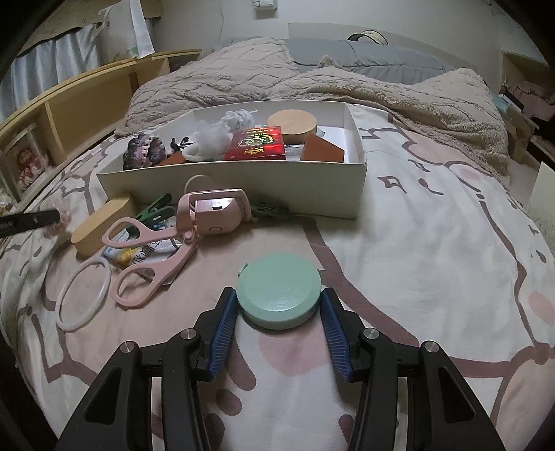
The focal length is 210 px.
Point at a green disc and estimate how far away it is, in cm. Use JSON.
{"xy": [278, 287], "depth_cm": 11.6}
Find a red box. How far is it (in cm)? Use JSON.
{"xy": [263, 143], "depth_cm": 19.4}
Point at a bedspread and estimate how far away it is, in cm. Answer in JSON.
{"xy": [440, 257], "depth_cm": 13.1}
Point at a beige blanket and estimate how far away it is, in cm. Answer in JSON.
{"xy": [228, 82], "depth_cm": 55.0}
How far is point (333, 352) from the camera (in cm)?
8.7
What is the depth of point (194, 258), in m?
0.149
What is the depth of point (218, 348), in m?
0.076
